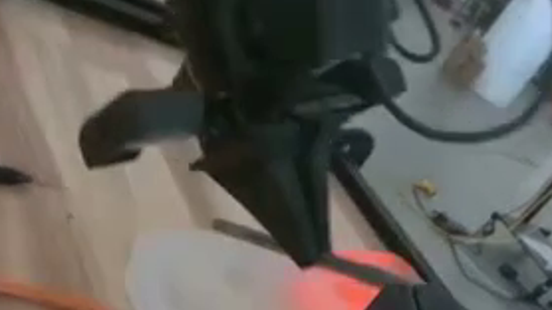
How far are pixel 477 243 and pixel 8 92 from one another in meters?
3.172

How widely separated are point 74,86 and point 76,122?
2.19 inches

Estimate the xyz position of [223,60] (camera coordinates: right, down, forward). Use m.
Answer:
(-0.023, -0.043, 0.310)

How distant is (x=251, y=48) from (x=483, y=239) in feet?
10.918

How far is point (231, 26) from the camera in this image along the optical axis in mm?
311

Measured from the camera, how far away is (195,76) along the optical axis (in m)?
0.324

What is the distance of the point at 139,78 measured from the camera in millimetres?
636

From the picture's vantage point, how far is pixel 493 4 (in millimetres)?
5031

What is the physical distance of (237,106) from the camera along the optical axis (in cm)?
30.7

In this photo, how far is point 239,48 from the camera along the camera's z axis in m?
0.311

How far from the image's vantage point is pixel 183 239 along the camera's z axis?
0.402 metres

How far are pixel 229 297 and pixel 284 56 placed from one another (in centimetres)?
19.2

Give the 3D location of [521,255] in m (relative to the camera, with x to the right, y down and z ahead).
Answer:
(1.386, 0.565, 3.491)

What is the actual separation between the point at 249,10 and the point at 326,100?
0.059 m

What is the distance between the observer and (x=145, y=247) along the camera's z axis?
15.04 inches

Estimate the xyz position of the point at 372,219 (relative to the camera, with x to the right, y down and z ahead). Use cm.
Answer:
(10.1, 6.8, 66.5)

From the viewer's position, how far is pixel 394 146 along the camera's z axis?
3.892 m
